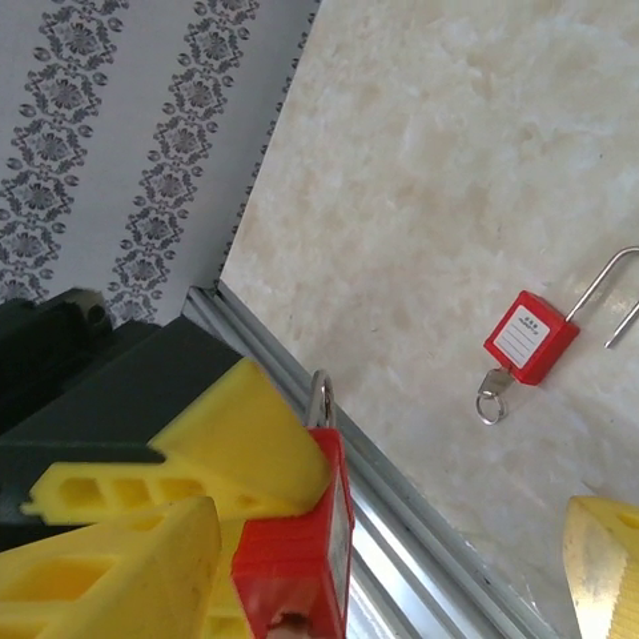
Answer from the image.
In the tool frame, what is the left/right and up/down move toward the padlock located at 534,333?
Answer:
88 mm right, then 68 mm down.
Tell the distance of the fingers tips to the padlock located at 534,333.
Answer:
Approximately 237 mm.
